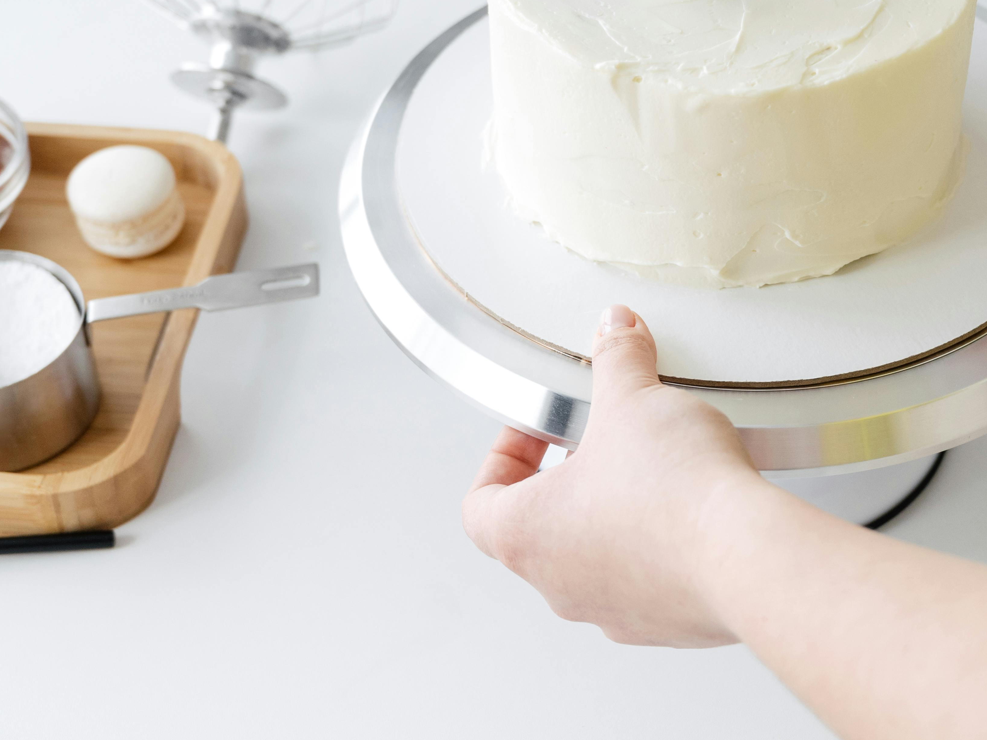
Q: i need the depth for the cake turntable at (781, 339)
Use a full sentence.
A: The distance between the lens and the cake turntable at (781, 339) is 60.0 cm.
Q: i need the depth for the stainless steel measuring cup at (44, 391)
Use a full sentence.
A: The distance between the lens and the stainless steel measuring cup at (44, 391) is 65.9 cm.
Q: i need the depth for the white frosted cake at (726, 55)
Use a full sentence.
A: The distance between the lens and the white frosted cake at (726, 55) is 58.8 cm.
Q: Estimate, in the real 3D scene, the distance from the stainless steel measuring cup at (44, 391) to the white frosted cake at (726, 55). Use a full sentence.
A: The actual distance between the stainless steel measuring cup at (44, 391) and the white frosted cake at (726, 55) is close to 28.8 cm.
